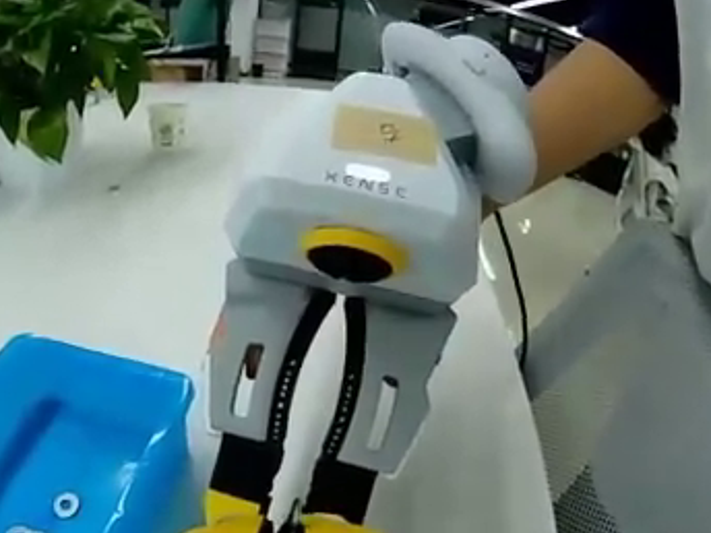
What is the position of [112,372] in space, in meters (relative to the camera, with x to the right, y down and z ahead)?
(-0.128, 0.055, 0.199)

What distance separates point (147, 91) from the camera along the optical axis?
4.259 ft

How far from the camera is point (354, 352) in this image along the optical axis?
15.6 centimetres

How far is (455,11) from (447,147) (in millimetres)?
6430

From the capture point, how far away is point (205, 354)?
0.290 meters

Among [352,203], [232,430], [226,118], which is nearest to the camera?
[352,203]

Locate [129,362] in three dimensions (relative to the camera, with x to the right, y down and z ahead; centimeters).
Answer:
(-11.7, 4.9, 20.1)

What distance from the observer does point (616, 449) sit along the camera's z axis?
0.804 feet

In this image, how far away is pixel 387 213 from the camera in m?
0.098

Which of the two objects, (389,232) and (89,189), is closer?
(389,232)

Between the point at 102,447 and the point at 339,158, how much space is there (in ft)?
0.708

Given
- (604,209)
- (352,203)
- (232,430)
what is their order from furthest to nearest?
(604,209)
(232,430)
(352,203)

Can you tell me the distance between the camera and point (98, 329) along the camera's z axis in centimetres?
28.9

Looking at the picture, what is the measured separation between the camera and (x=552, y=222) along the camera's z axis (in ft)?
10.729

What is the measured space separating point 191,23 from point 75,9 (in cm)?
122.7

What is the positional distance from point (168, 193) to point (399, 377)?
1.582 feet

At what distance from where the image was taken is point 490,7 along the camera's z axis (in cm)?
512.6

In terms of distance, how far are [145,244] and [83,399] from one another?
0.228 meters

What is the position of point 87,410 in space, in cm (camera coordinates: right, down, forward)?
(-15.9, 8.4, 21.4)

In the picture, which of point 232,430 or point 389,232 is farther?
point 232,430

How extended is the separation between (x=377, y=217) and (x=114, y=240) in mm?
402

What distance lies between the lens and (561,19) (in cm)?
502.6

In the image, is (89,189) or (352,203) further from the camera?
(89,189)
